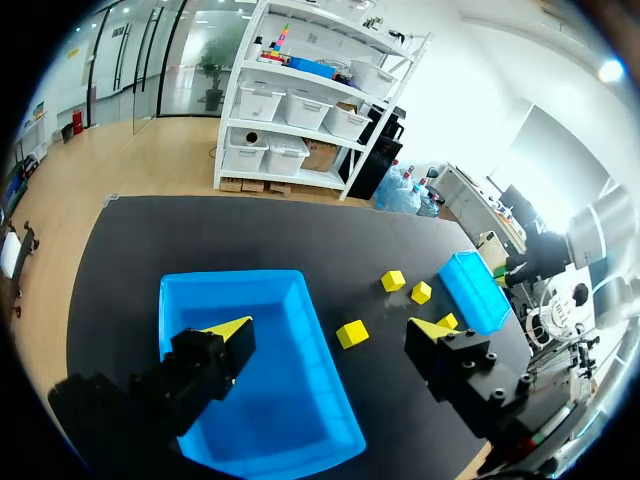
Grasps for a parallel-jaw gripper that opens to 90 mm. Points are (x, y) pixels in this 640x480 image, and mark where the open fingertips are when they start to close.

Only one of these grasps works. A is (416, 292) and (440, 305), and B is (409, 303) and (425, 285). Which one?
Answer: B

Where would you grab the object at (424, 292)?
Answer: [[405, 284], [430, 301]]

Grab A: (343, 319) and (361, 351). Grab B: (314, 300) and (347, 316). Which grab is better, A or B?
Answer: A

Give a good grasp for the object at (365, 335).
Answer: [[338, 318], [360, 354]]

